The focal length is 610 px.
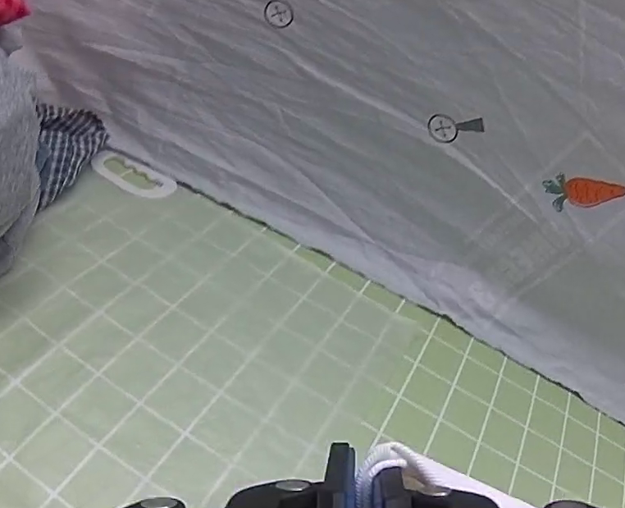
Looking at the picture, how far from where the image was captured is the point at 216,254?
54.9cm

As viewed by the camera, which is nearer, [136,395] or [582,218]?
[136,395]

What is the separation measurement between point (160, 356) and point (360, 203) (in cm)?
26.3

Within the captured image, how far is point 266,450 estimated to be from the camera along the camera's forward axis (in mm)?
402

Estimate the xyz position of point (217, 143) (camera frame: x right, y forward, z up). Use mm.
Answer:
(-97, 619, 113)

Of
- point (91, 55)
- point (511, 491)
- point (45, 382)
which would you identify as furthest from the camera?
point (91, 55)

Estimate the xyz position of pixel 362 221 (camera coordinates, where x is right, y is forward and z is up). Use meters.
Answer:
(0.050, 0.613, 0.032)

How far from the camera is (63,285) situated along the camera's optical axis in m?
0.46

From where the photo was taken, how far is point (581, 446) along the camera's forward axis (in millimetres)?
503

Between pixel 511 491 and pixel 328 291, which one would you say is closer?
pixel 511 491

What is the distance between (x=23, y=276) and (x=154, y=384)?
0.473 feet

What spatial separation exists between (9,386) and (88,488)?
0.09 metres

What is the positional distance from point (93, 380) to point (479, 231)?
1.205 feet

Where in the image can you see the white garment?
(406, 461)

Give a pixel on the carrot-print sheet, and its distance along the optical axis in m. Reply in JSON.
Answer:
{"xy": [529, 6], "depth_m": 0.459}

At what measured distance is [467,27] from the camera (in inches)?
19.31

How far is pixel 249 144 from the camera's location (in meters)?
0.61

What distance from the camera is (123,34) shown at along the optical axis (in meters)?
0.59

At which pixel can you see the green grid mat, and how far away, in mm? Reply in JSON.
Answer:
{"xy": [119, 342], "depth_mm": 435}

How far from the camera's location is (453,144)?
0.55m
